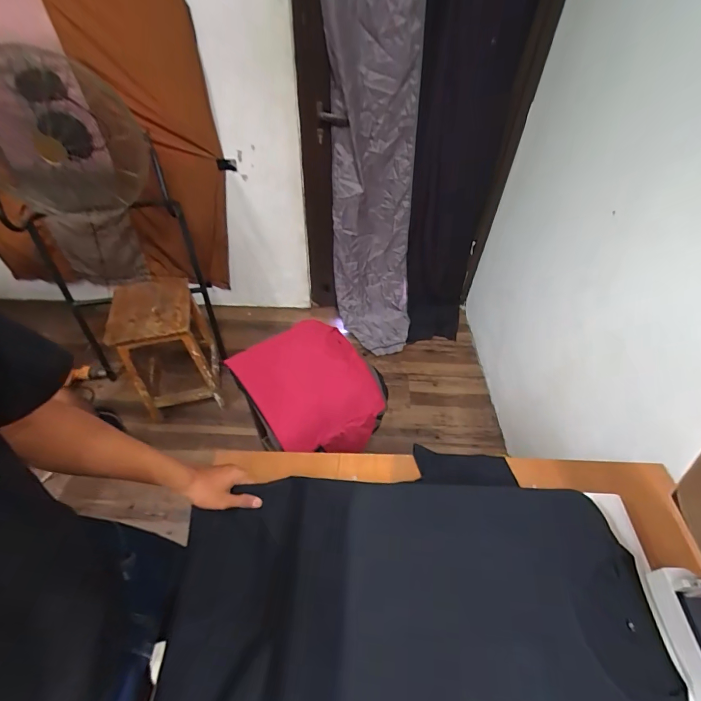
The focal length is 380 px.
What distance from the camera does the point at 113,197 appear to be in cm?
129.6

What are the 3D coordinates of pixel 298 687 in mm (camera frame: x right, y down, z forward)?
(-73, 469, 523)

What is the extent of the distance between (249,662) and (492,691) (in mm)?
336

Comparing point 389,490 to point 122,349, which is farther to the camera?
point 122,349

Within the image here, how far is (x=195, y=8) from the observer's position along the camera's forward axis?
1188 mm

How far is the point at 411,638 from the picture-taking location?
0.54 meters

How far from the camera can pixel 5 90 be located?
3.576ft

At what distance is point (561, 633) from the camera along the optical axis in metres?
0.50

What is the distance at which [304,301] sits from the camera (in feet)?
7.23

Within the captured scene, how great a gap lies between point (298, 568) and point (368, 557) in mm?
118

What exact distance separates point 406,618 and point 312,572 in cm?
16.1

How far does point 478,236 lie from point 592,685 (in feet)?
6.26

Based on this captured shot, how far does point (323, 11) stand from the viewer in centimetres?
107.1

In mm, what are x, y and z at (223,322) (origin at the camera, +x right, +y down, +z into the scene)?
(-753, -164, 2227)

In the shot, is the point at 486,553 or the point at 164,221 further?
the point at 164,221

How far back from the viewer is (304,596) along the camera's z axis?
23.68 inches

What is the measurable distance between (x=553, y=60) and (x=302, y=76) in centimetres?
107.5

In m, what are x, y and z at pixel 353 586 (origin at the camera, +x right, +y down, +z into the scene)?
(0.004, 0.375, 0.598)

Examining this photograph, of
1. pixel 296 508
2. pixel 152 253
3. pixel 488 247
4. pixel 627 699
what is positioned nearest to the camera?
pixel 627 699

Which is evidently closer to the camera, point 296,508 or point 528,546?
point 528,546

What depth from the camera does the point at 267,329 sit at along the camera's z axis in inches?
86.52

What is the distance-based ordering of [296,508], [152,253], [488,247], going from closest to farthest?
[296,508] < [152,253] < [488,247]

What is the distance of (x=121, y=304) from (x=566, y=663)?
5.339 ft
